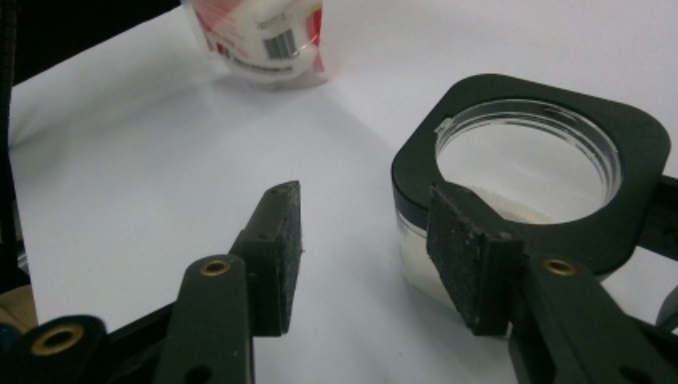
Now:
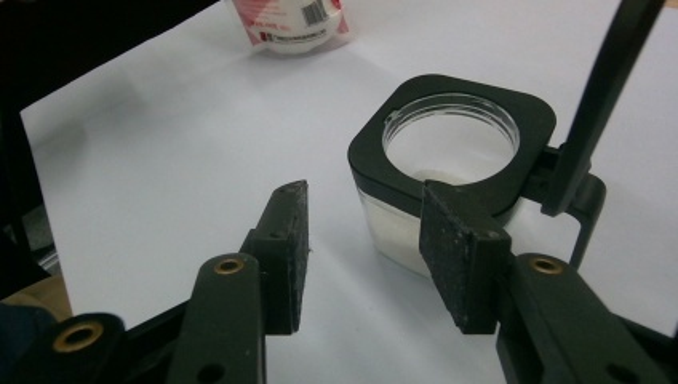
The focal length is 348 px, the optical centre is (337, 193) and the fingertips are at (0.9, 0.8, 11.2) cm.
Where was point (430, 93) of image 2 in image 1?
[492, 98]
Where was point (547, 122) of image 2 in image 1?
[659, 143]
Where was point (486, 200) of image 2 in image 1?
[589, 249]
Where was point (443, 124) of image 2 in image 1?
[502, 136]
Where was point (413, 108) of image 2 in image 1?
[469, 115]
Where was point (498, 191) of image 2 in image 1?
[604, 237]
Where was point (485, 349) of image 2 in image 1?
out of view
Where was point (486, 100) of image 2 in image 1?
[567, 109]
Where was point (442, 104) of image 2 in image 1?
[503, 112]
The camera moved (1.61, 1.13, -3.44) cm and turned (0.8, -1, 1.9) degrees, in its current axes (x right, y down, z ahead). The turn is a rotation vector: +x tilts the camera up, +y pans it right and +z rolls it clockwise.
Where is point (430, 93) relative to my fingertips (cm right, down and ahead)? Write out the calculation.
Same point in image 1: (492, 98)
Lens distortion: small
Without the rotation = (492, 98) rotated by (-0.8, 1, -1.9) degrees = (496, 97)
Disparity in x = 496 − 430 = 66 px
Pixels from centre = 496 − 337 = 159 px
Depth = (focal length × move right − pixels from centre × move ahead) / disparity = (348 × 1.61 − 159 × (-3.44)) / 66 = (560.28 − (-546.96)) / 66 = 1107.24 / 66 = 16.8 cm
Right of the camera = (x − centre x) × depth / focal length = (430 − 337) × 16.8 / 348 = 4.5 cm
Down from the camera = (y − centre y) × depth / focal length = (93 − 193) × 16.8 / 348 = -4.8 cm
From the fingertips = (right, down, depth) − fingertips = (4.5, -4.8, 16.8) − (0.9, 0.8, 11.2) = (3.6, -5.6, 5.6) cm
Between the fingers? no
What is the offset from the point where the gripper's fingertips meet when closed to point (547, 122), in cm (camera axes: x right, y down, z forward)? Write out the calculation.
Same point in image 1: (659, 143)
Lens distortion: small
Without the rotation = (659, 143) rotated by (-0.8, 1, -1.9) degrees = (668, 136)
Disparity in x = 668 − 547 = 121 px
Pixels from centre = 668 − 337 = 331 px
Depth = (focal length × move right − pixels from centre × move ahead) / disparity = (348 × 1.61 − 331 × (-3.44)) / 121 = (560.28 − (-1138.64)) / 121 = 1698.92 / 121 = 14.0 cm
Right of the camera = (x − centre x) × depth / focal length = (547 − 337) × 14.0 / 348 = 8.4 cm
Down from the camera = (y − centre y) × depth / focal length = (122 − 193) × 14.0 / 348 = -2.9 cm
From the fingertips = (right, down, depth) − fingertips = (8.4, -2.9, 14.0) − (0.9, 0.8, 11.2) = (7.5, -3.7, 2.8) cm
Between the fingers? no
